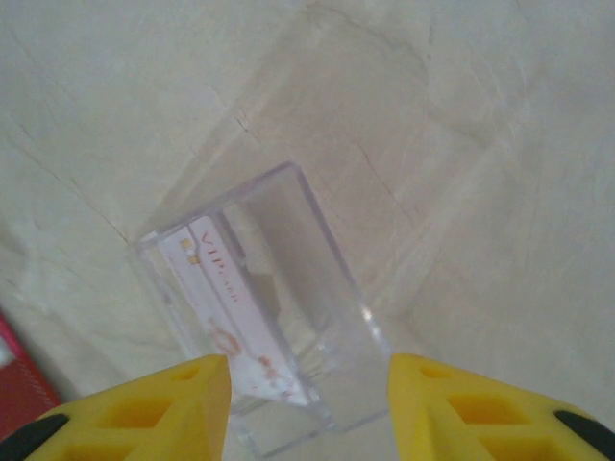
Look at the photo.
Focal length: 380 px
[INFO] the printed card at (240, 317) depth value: 19.3 centimeters
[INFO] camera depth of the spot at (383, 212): 20.5 centimeters
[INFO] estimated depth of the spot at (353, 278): 20.4 centimeters
